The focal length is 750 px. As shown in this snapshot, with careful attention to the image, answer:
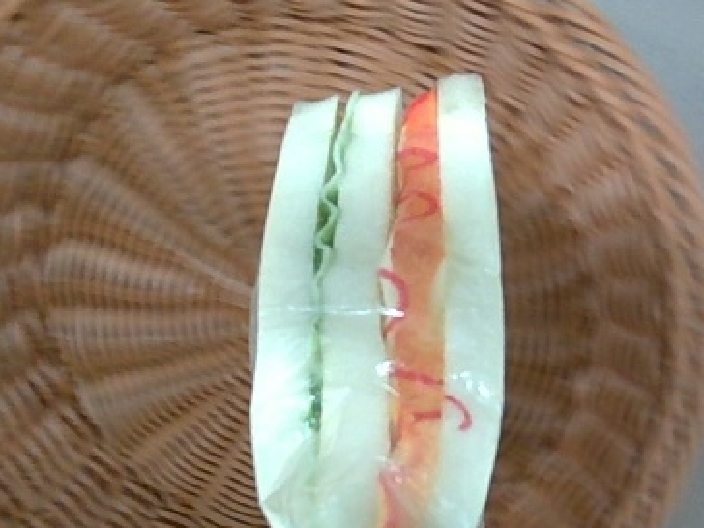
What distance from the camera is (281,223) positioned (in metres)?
0.151

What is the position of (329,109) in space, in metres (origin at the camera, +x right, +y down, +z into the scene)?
(-0.004, -0.033, 0.164)

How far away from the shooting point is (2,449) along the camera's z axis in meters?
0.305

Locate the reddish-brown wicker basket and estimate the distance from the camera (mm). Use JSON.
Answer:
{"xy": [60, 225], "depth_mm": 312}

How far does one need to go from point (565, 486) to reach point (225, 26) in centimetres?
21.3

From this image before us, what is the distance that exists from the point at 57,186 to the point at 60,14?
72mm

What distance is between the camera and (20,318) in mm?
314

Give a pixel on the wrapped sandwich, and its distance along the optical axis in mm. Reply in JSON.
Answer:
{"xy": [380, 360], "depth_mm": 137}

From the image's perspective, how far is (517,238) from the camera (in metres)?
0.279

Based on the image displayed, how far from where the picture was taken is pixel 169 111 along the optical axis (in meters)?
0.295

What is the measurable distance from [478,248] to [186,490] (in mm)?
228

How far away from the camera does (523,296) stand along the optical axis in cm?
28.2

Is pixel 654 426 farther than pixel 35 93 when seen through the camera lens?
No

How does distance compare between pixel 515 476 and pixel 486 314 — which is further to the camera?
pixel 515 476

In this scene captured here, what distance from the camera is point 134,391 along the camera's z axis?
0.320 metres

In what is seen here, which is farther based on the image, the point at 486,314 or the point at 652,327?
the point at 652,327

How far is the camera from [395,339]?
0.138 metres

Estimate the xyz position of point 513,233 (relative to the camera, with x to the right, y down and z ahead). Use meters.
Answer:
(0.061, -0.011, 0.279)
